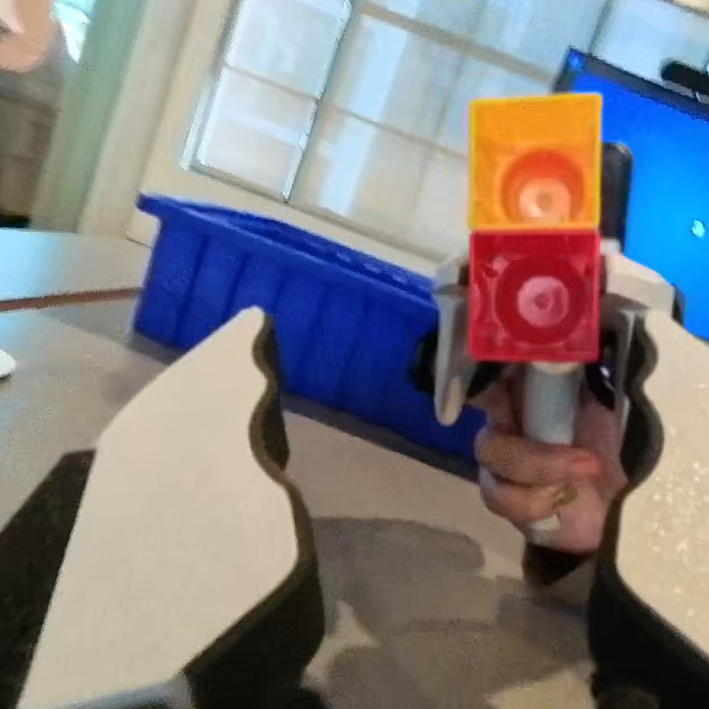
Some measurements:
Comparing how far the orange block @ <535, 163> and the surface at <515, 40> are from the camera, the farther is the surface at <515, 40>.
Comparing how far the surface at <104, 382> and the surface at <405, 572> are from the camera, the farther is the surface at <104, 382>.
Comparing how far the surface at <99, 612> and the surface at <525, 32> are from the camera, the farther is the surface at <525, 32>.
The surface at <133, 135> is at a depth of 431 cm.
